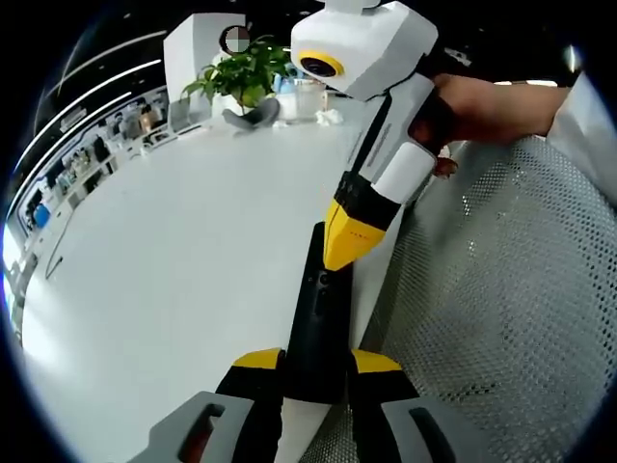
Estimate depth: pixel 433,200.
A: 12 centimetres B: 7 centimetres C: 19 centimetres D: 4 centimetres
C: 19 centimetres
From where this photo was taken, how far away is pixel 172,127?
A: 322 centimetres B: 171 centimetres
B: 171 centimetres
How much distance separates the camera from pixel 254,225?
A: 21 centimetres B: 14 centimetres
A: 21 centimetres
pixel 364,289 further from lens than pixel 301,98
A: No B: Yes
A: No
